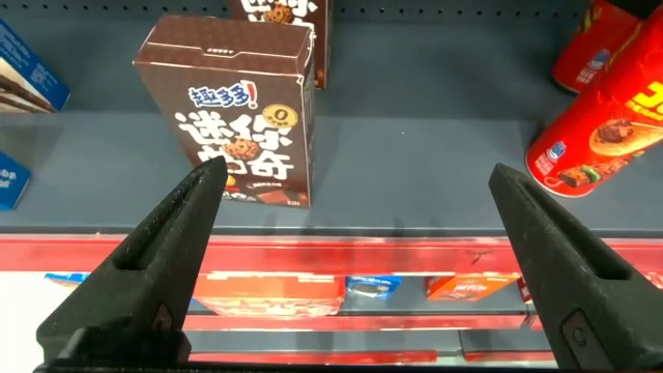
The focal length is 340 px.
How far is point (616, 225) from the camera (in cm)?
30.9
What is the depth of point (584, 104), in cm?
26.1
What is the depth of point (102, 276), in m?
0.076
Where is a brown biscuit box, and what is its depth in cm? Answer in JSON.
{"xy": [224, 67], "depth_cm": 17.6}
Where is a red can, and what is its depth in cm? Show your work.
Position in the image: (608, 127)
Edge pixels: (589, 85), (654, 143)
Apparent size = √((654 − 589)² + (143 − 85)²) = 87 px
True size ≈ 6.2 cm
Depth = focal length × true size ÷ apparent size = 340 × 6.2 ÷ 87 = 24.2 cm
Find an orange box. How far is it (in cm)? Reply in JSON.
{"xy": [470, 286], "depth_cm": 59.0}
